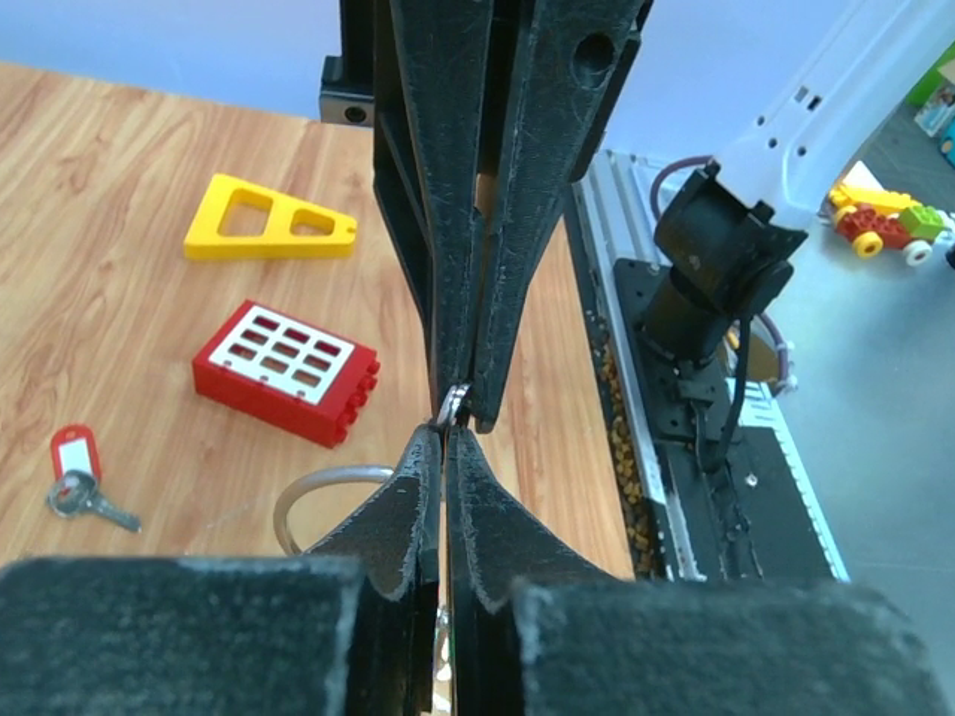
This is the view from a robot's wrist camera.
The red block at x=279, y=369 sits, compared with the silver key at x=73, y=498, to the right in the photo.
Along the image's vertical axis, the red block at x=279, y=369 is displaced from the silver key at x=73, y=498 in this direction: up.
